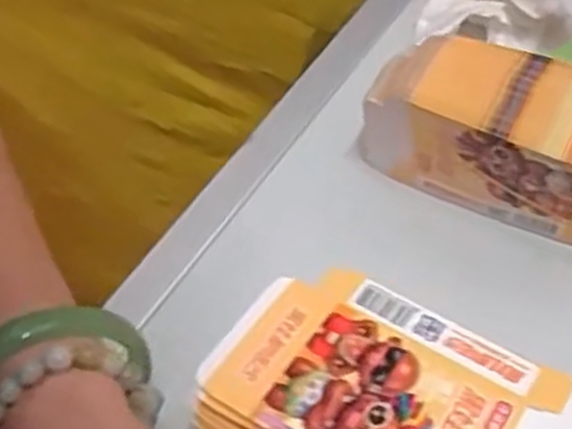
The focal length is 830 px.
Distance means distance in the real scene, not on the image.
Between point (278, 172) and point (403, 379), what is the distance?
18.8 centimetres

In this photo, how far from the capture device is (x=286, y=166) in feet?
1.594

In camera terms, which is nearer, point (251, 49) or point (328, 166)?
point (328, 166)

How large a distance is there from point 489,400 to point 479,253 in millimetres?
147

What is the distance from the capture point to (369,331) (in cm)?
34.3

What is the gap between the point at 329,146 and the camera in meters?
0.486

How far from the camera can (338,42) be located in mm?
537

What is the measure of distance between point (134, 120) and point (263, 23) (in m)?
0.227

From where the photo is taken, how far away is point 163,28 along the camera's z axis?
2.400 ft

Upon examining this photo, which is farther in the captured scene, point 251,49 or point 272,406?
point 251,49

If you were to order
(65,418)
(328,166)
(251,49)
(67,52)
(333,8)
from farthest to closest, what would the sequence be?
1. (67,52)
2. (251,49)
3. (333,8)
4. (328,166)
5. (65,418)

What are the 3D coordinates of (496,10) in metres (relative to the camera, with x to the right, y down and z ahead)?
(0.130, -0.126, 0.503)

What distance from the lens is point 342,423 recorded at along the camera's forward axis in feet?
1.038

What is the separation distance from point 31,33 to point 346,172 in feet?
1.708

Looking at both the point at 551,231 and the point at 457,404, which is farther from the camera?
the point at 551,231

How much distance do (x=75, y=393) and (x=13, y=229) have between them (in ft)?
0.343

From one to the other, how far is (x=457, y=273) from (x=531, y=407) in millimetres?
148

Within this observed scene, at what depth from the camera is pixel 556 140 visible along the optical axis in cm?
36.9

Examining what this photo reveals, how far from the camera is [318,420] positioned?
31.7 cm

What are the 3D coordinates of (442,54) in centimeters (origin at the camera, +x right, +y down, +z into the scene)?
(7.8, -8.0, 40.8)

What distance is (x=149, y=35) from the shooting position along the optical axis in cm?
74.9

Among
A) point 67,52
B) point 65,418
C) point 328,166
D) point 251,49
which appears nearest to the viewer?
point 65,418

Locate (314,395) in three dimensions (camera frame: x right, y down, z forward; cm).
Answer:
(1.1, 7.1, 32.5)
